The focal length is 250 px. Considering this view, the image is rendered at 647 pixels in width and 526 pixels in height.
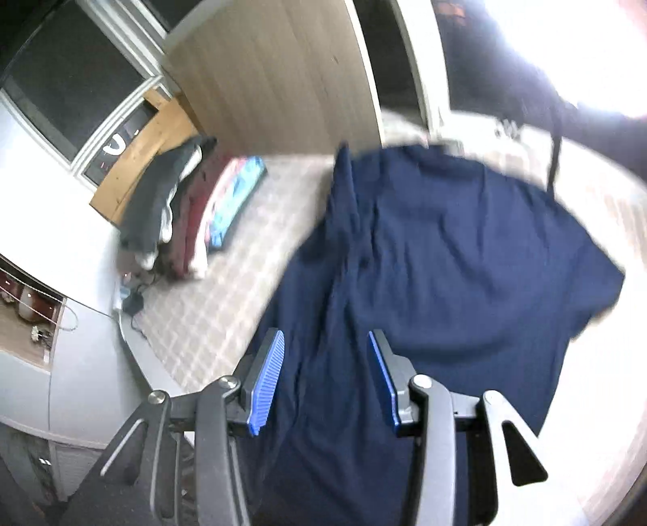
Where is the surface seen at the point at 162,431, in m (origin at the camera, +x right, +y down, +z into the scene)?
(-0.046, 0.046, 0.049)

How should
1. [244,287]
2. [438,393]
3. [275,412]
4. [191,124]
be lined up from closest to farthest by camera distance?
[438,393] → [275,412] → [244,287] → [191,124]

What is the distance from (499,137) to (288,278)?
0.434m

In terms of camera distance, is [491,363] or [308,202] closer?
[491,363]

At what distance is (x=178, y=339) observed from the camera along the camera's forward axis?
423mm

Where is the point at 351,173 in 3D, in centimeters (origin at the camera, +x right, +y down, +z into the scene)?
(4.5, -15.3, 37.1)

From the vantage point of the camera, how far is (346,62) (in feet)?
0.899

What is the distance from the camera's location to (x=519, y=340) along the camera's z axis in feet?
0.654

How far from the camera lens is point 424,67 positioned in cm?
28.2

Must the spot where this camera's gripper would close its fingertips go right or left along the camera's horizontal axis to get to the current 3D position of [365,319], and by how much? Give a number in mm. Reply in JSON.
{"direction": "right", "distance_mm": 47}

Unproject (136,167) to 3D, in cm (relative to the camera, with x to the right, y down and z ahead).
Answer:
(-53.3, -29.4, 51.9)

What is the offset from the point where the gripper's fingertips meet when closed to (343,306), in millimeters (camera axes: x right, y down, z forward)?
(23, 7, 166)

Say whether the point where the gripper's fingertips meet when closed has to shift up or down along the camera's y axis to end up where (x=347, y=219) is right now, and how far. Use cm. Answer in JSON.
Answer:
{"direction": "up", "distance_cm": 10.6}

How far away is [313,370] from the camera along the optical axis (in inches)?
10.93

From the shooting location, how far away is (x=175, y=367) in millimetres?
401

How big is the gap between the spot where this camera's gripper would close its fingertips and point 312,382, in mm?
173

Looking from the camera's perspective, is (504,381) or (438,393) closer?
(438,393)

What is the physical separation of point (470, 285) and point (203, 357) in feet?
1.388

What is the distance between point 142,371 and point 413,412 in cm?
63.2

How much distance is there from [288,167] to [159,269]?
1.319 feet

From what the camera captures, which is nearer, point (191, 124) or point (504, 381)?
point (504, 381)

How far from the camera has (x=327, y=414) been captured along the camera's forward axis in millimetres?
254

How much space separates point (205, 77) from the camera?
40.1 centimetres

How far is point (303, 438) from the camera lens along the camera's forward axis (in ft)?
0.820

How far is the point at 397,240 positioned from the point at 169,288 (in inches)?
19.34

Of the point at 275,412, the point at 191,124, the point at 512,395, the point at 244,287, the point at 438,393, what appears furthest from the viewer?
the point at 191,124

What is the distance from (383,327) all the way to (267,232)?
0.252m
